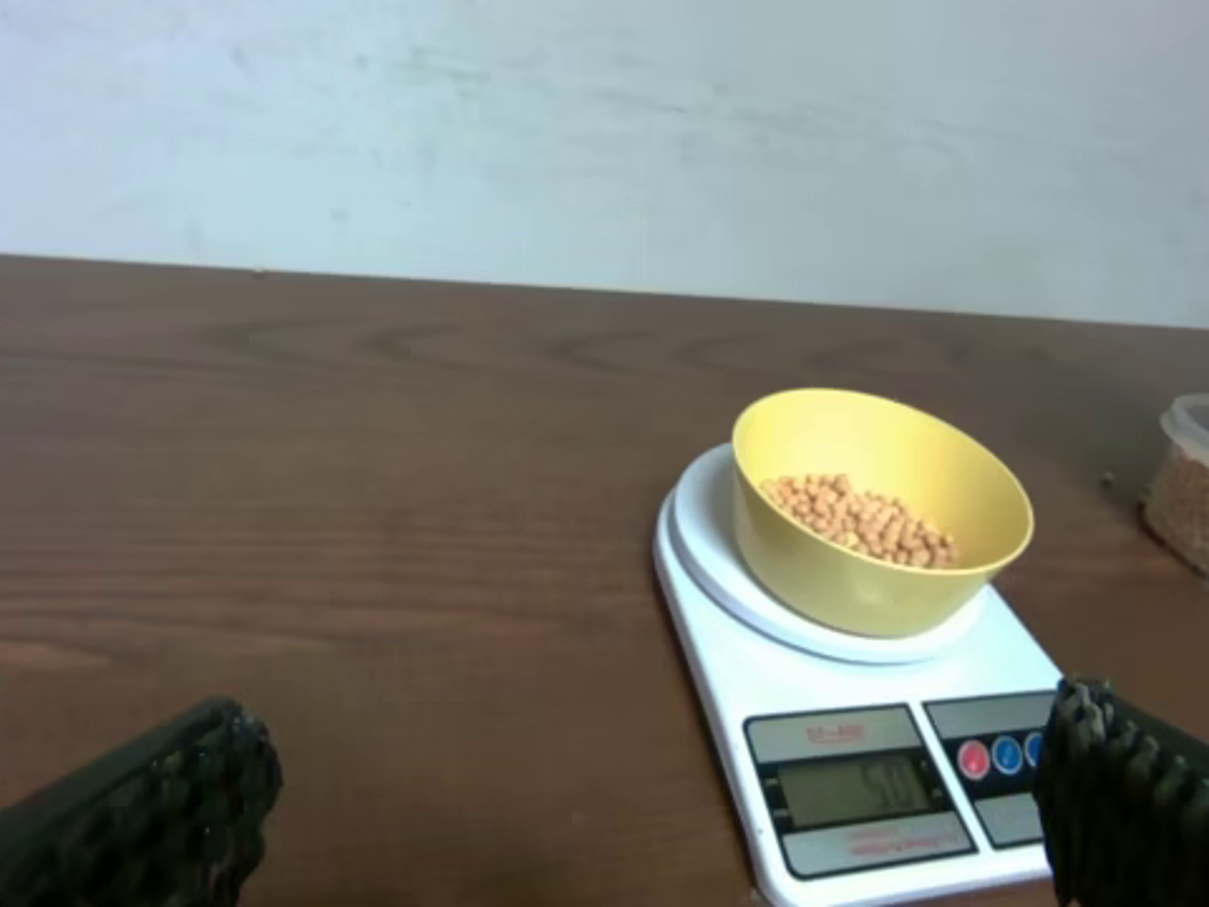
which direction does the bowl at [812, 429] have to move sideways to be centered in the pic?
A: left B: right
A: left
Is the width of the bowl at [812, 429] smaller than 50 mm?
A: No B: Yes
A: No
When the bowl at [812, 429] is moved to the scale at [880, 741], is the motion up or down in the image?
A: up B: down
B: down
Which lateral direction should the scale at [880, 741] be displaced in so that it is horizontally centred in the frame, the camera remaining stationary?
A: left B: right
A: left
